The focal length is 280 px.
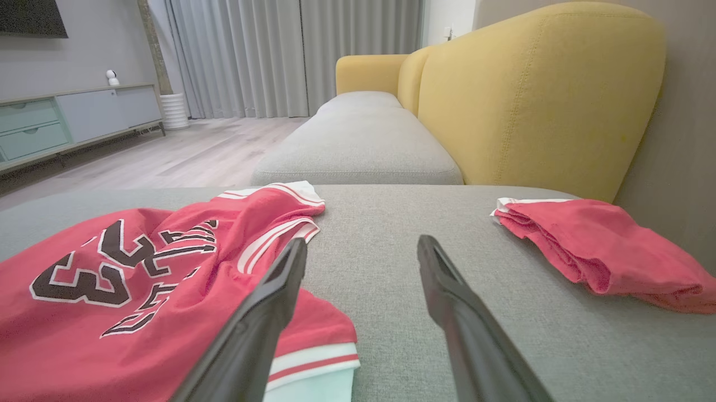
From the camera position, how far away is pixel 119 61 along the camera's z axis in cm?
259.5

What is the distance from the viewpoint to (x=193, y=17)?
3.207 meters

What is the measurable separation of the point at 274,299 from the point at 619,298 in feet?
1.016

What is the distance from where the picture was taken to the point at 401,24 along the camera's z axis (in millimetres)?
3282

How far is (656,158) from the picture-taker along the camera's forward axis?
530 millimetres

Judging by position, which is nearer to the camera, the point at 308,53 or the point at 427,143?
the point at 427,143

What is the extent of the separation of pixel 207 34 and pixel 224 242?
420.6cm

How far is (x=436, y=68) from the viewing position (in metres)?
1.183

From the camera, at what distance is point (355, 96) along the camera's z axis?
7.054 ft

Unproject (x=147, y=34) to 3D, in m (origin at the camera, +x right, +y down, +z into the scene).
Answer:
(-2.286, -2.057, 2.863)

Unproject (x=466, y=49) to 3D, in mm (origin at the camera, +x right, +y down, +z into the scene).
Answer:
(321, -521, 810)

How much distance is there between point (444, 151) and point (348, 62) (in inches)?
94.40

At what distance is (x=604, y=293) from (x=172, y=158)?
2.522 metres

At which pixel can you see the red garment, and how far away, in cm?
(598, 257), 22.1 cm

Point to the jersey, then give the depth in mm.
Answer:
(111, 285), 229 mm

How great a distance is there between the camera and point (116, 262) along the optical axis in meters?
0.231

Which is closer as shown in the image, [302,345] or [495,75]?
[302,345]

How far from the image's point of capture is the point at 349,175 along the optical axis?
695mm

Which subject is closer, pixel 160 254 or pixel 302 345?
pixel 302 345
